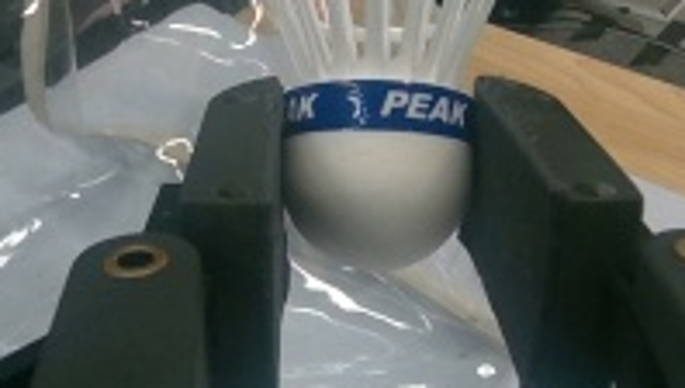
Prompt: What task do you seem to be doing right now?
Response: Gripping a shuttlecock, seemingly to pick it up or move it.

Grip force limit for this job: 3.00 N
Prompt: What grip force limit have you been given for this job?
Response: 3.00 N

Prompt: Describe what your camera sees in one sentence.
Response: A white shuttlecock with a blue band reading PEAK sits between two dark gripper jaws, above a shiny, clear plastic sheet or bag and near a wood-look surface.

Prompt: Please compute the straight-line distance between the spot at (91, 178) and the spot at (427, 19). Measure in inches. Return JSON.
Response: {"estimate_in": 11.1}

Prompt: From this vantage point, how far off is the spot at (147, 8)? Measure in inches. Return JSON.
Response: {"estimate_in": 11.5}

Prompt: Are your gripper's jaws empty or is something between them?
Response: Something is between them.

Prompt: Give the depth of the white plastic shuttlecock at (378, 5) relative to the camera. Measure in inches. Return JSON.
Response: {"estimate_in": 3.9}

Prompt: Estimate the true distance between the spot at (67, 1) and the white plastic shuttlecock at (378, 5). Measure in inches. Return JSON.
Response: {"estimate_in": 8.9}

